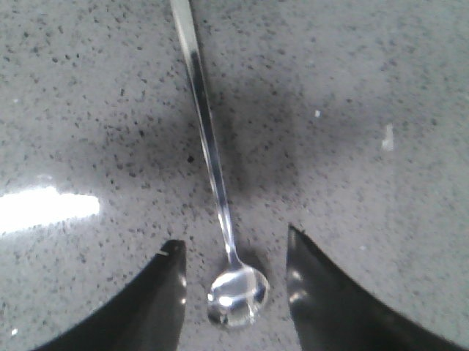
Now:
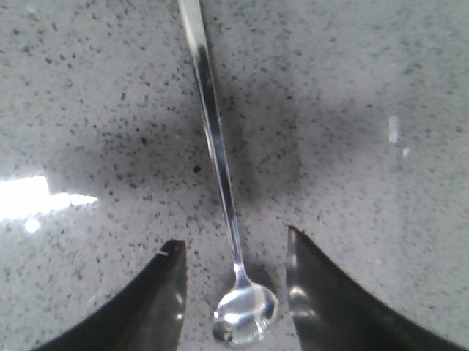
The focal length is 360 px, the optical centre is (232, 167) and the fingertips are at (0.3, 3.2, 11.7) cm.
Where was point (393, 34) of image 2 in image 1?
[368, 34]
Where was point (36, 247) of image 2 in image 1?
[43, 232]
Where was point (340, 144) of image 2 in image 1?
[323, 136]
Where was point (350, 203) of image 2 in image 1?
[334, 192]
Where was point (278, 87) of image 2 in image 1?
[263, 83]
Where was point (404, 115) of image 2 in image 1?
[382, 109]
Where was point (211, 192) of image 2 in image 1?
[204, 181]
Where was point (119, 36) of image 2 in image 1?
[118, 38]
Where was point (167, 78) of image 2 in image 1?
[162, 76]
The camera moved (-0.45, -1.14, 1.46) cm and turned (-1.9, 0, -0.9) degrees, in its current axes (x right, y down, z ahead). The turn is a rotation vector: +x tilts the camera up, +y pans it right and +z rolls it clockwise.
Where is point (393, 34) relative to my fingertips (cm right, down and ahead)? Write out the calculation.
In image 1: (368, 34)
Lens distortion: small
With the camera's turn undone = (368, 34) rotated by (1.9, 0, 0.9) degrees = (372, 22)
Parallax in x = 372 - 393 = -21 px
Pixels from centre = 372 - 232 = 140 px
Depth = (focal length * move right - pixels from centre * move ahead) / parallax = (360 * (-0.45) - 140 * 1.46) / (-21) = (-162 - 204.4) / (-21) = -366.4 / (-21) = 17.4 cm
Right of the camera = (x - centre x) * depth / focal length = (393 - 232) * 17.4 / 360 = 7.8 cm
Down from the camera = (y - centre y) * depth / focal length = (34 - 167) * 17.4 / 360 = -6.4 cm
From the fingertips = (right, down, depth) - fingertips = (7.8, -6.4, 17.4) - (0.3, 3.2, 11.7) = (7.5, -9.6, 5.7) cm
Between the fingers? no
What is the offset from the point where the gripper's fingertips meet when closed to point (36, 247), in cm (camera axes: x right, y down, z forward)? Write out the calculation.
In image 1: (43, 232)
Lens distortion: small
With the camera's turn undone = (43, 232) rotated by (1.9, 0, 0.9) degrees = (43, 217)
Parallax in y = 217 - 247 = -30 px
Pixels from centre = 217 - 167 = 50 px
Depth = (focal length * move down - pixels from centre * move ahead) / parallax = (360 * (-1.14) - 50 * 1.46) / (-30) = (-410.4 - 73) / (-30) = -483.4 / (-30) = 16.1 cm
Right of the camera = (x - centre x) * depth / focal length = (36 - 232) * 16.1 / 360 = -8.8 cm
Down from the camera = (y - centre y) * depth / focal length = (247 - 167) * 16.1 / 360 = 3.6 cm
From the fingertips = (right, down, depth) - fingertips = (-8.8, 3.6, 16.1) - (0.3, 3.2, 11.7) = (-9.1, 0.4, 4.4) cm
Between the fingers? no
